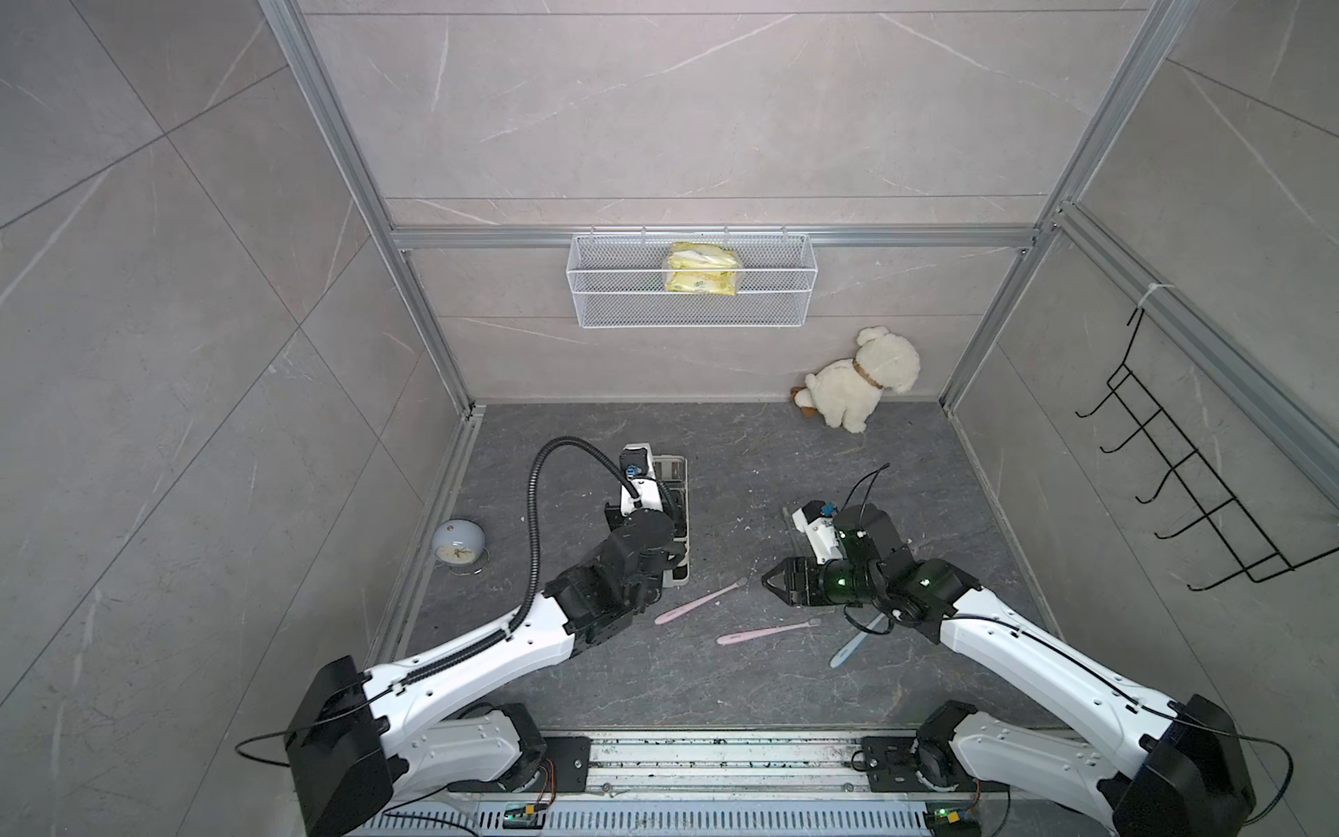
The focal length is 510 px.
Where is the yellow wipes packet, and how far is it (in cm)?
(694, 268), 89.0 cm
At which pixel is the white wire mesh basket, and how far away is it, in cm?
(662, 282), 89.6 cm
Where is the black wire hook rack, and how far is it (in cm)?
(1216, 505), 64.1 cm
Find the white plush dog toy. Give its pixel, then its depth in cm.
(841, 392), 111.9 cm
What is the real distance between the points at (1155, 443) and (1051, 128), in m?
0.52
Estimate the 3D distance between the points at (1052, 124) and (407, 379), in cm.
123.0
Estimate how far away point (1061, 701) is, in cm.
46.2
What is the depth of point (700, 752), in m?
0.77
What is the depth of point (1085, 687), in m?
0.45
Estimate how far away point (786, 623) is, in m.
0.89
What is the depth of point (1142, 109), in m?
0.76
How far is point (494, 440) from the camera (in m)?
1.17
